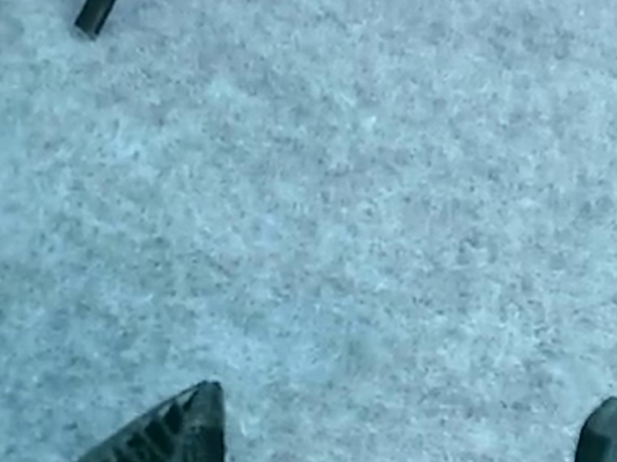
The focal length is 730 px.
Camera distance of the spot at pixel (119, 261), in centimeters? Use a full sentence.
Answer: Measured from the camera, the spot at pixel (119, 261) is 14.7 cm away.
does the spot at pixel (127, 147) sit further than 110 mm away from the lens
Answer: Yes.
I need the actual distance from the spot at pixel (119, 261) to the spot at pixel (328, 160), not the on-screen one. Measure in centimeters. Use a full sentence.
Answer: Going straight from the spot at pixel (119, 261) to the spot at pixel (328, 160) covers 5.2 cm.
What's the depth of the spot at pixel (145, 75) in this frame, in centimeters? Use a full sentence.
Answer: The spot at pixel (145, 75) sits 16.0 cm from the camera.
